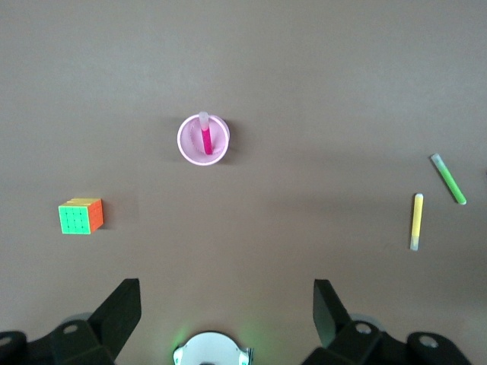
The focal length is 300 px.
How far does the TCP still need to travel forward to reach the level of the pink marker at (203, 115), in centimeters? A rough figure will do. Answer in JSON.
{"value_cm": 35}
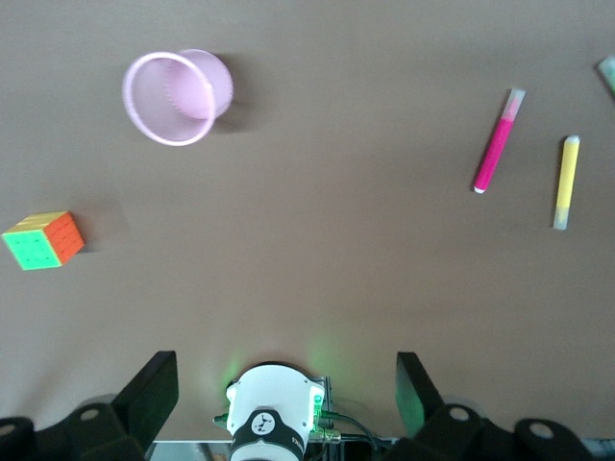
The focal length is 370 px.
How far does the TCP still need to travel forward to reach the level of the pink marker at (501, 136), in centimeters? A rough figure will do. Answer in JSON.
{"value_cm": 31}
